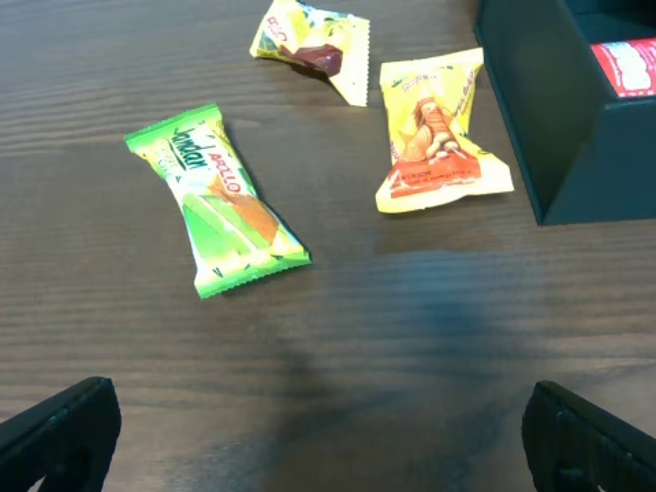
Tell me the distance from the camera to point x=160, y=351. approx. 21.2 centimeters
Next: point x=392, y=265 or point x=472, y=45, which is closer to the camera? point x=392, y=265
Determine whether point x=600, y=185 is located at a distance greater than 30 centimeters from the camera. no
Could you estimate how far point x=234, y=343 is from the camera? approx. 21.1 centimeters
dist point x=160, y=351 to point x=472, y=45? approx. 28.8 centimeters
Looking at this photo, what's the depth of point x=149, y=362? approx. 21.0 centimeters
How far from the camera would you say point x=637, y=69 is? approx. 19.1 centimeters
